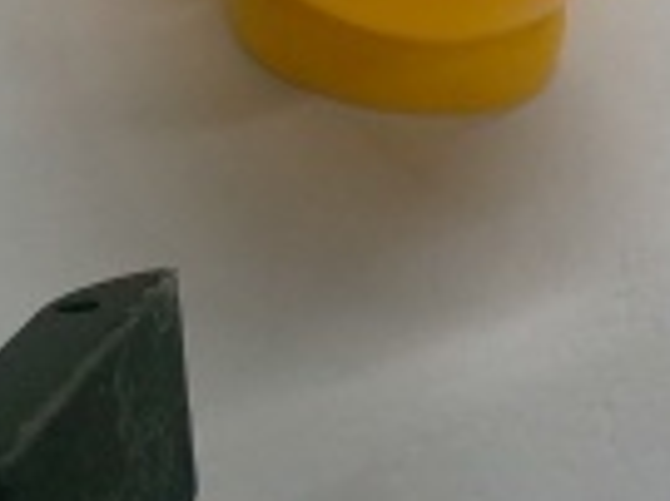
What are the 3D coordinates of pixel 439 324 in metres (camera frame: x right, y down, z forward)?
(0.014, 0.010, 0.146)

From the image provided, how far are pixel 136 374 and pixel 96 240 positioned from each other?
0.057 meters

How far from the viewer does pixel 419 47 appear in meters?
0.150

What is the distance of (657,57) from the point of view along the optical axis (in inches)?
6.78

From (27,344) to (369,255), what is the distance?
0.215 feet

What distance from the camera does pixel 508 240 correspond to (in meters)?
0.154

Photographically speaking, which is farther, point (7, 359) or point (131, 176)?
point (131, 176)

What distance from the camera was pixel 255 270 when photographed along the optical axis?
0.490ft

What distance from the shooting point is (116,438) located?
9.2 centimetres

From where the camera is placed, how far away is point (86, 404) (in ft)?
0.285

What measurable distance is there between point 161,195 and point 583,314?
0.061 meters

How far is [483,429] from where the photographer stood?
139 mm

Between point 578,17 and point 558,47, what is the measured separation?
0.043 ft

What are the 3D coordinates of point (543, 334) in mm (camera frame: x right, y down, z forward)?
(29, 12, 146)

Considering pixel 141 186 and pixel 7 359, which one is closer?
pixel 7 359

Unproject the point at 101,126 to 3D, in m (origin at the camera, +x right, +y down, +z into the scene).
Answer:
(-0.032, -0.017, 0.159)

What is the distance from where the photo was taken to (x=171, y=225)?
152 mm

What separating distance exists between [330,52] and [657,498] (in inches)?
2.99

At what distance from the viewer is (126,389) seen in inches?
3.73

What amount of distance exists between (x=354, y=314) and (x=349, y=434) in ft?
0.056
